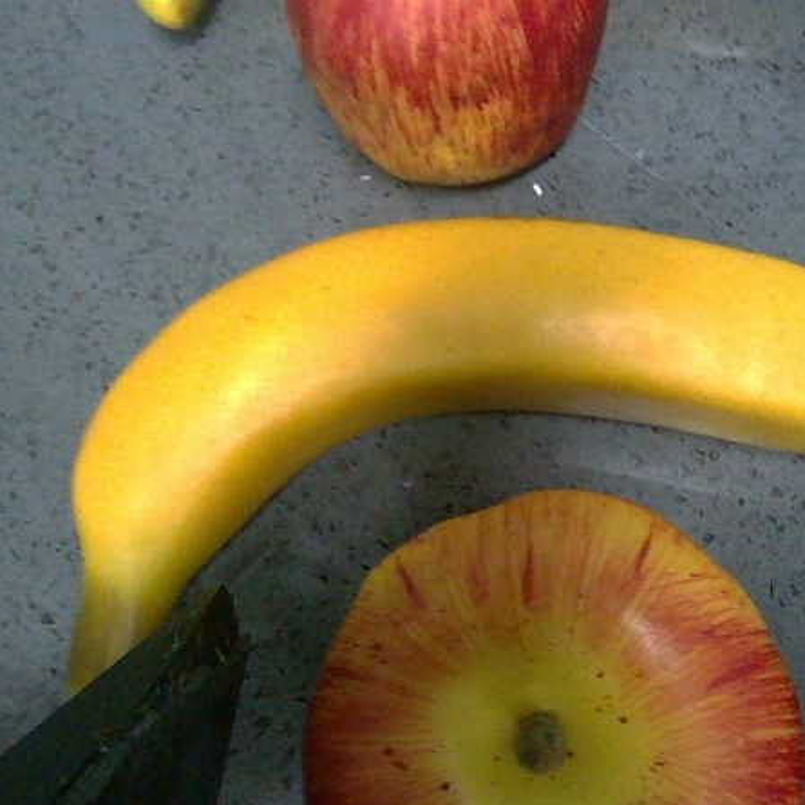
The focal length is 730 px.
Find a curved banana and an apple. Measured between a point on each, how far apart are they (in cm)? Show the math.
Curved banana: at (366, 330), depth ≈ 13.8 cm
Apple: at (556, 691), depth ≈ 8.9 cm
Difference across the image ≈ 6.0 cm
Depth difference = 13.8 - 8.9 = 4.9 cm
Straight-line distance = √(difference across the image² + depth difference²) = √(6.0² + 4.9²) = 7.7 cm
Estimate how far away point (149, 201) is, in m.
0.19
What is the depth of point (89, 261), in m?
0.18
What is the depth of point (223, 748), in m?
0.09
